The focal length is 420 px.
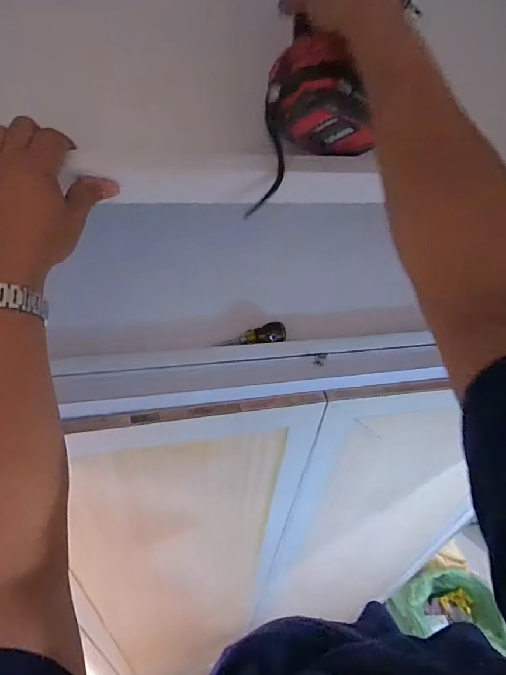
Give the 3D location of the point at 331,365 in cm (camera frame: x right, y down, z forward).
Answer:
(11.0, 4.0, 58.5)

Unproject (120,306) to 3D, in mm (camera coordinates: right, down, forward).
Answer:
(-178, -41, 558)

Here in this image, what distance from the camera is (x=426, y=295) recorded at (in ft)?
0.978

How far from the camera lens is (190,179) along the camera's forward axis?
21.86 inches

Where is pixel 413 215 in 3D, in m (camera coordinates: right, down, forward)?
(0.118, -0.089, 0.304)

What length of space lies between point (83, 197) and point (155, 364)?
26.9 centimetres

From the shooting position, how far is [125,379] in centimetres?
56.2

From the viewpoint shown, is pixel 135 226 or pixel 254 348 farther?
pixel 254 348

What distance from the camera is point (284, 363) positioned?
606 millimetres

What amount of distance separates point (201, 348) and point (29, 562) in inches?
14.72

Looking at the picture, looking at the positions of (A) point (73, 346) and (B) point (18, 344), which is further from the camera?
(A) point (73, 346)

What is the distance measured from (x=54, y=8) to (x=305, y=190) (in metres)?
0.340

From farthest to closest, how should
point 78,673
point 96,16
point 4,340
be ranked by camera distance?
point 96,16, point 4,340, point 78,673

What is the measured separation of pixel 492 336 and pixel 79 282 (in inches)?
18.17

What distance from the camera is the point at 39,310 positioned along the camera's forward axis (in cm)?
32.2

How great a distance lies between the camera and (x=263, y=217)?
54.2cm

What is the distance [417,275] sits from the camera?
1.000 ft

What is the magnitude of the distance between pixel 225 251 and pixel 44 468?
14.81 inches

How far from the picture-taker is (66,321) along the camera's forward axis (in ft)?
1.712

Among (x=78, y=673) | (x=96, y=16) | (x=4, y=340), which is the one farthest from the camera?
(x=96, y=16)

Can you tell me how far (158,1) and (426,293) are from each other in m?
0.461

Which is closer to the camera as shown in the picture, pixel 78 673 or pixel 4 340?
pixel 78 673

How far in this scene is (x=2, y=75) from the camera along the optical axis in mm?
457
